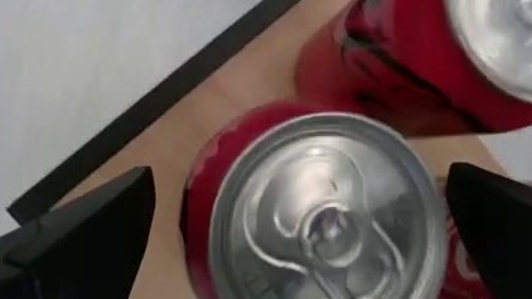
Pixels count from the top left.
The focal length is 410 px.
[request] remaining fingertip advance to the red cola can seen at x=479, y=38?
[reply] About 1.1 centimetres.
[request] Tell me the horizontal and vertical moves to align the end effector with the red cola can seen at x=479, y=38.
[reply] 4.6 centimetres right, then 3.9 centimetres up.
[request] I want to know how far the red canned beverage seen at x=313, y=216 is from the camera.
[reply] About 8.7 centimetres.
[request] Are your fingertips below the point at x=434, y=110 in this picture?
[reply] Yes.
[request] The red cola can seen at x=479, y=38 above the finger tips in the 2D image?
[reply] Yes.
